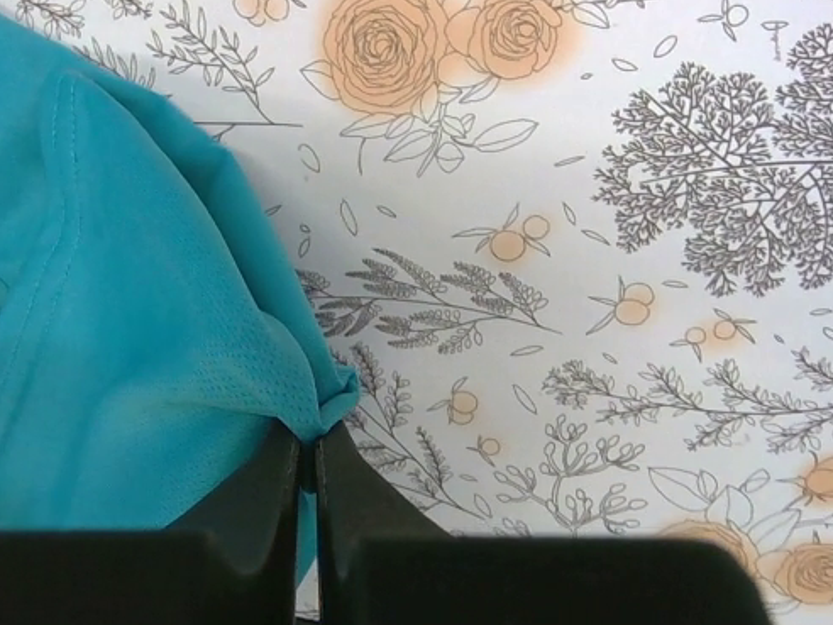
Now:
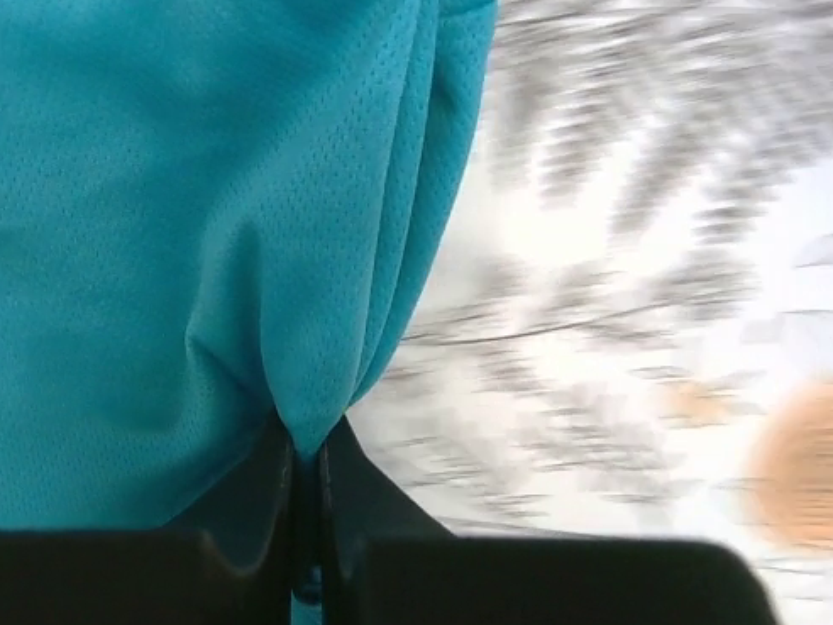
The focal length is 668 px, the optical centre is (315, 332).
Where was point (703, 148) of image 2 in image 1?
out of view
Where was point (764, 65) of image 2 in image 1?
out of view
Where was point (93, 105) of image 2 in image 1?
out of view
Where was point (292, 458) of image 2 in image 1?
on the gripper
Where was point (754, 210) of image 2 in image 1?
out of view
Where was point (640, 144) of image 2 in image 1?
out of view
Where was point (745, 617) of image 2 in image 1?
on the gripper
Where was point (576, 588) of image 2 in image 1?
on the gripper
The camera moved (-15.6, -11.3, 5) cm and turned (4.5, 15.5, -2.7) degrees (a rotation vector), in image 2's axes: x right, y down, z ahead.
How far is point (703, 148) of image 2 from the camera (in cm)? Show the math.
In image 1: out of view, so can't triangulate
Depth by eye ≈ 15.1 cm
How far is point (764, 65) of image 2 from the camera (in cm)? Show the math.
In image 1: out of view, so can't triangulate
Depth by eye ≈ 14.7 cm
